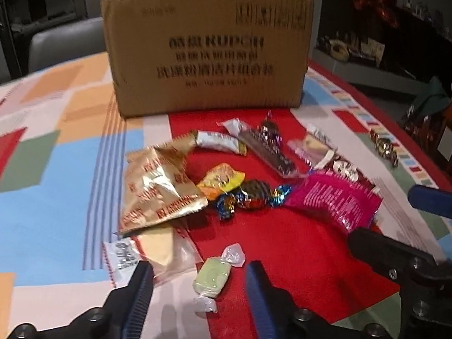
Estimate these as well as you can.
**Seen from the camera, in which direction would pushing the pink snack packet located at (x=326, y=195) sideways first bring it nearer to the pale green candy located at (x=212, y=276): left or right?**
Left

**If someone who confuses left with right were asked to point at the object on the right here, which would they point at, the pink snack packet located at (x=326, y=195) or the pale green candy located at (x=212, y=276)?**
The pale green candy

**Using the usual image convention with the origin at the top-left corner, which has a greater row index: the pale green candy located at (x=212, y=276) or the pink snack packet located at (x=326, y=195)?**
The pale green candy

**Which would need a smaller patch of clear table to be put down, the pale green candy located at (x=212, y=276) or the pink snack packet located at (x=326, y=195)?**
The pale green candy

